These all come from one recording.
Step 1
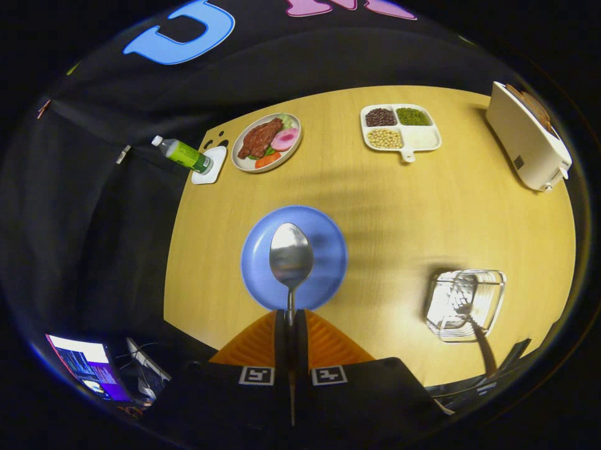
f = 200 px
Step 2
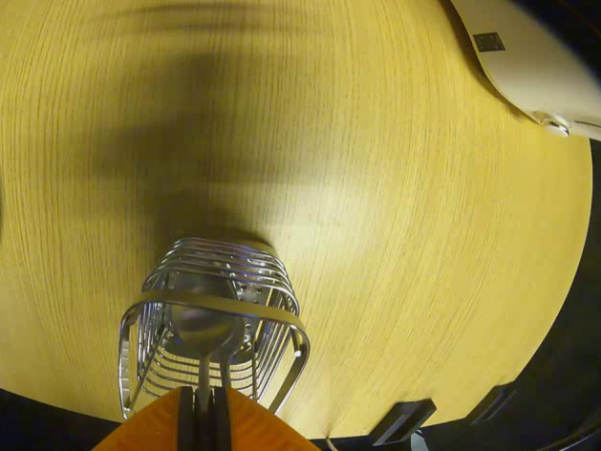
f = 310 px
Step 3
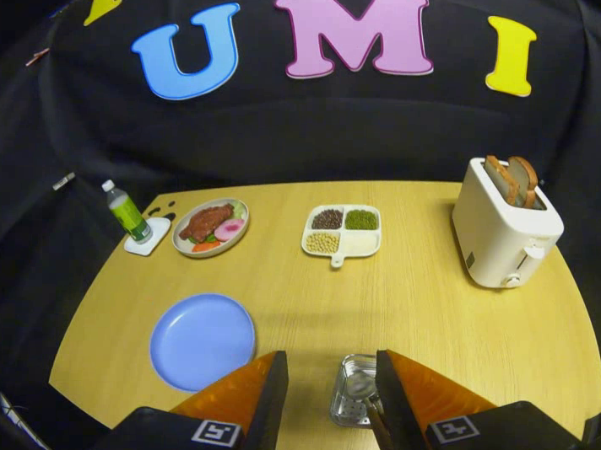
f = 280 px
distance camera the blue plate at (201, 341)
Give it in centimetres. I'd say 40.5 centimeters.
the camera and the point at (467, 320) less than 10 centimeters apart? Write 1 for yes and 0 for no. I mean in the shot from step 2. 0
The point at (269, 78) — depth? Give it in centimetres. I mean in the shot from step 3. Roughly 60.5 centimeters from the viewpoint.
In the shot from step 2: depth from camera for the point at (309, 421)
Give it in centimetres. I'd say 26.9 centimeters.
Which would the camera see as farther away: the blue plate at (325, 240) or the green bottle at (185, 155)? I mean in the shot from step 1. The green bottle is the more distant one.
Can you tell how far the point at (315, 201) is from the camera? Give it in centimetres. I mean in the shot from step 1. The point at (315, 201) sits about 37.4 centimeters away.
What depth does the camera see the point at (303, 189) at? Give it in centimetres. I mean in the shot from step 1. Around 39.4 centimeters.
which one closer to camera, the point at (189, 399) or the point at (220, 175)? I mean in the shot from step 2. That's the point at (189, 399).
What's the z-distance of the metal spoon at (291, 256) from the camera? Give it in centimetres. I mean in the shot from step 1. Estimated at 14.9 centimeters.
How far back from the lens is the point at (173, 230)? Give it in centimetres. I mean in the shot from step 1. Approximately 55.5 centimeters.
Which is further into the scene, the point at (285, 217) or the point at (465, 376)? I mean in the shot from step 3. That's the point at (285, 217).
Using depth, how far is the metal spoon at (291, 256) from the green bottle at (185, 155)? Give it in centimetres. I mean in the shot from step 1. It comes to 50.9 centimeters.
